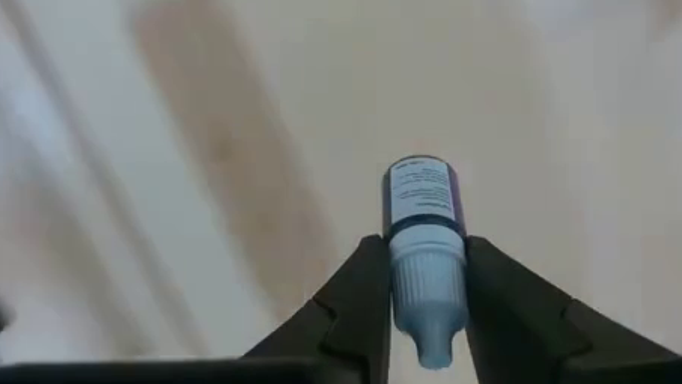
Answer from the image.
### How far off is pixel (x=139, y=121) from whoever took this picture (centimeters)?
19.3

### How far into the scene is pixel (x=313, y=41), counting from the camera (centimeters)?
17.2

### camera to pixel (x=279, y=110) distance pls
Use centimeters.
18.3

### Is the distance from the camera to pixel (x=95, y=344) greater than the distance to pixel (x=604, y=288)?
yes

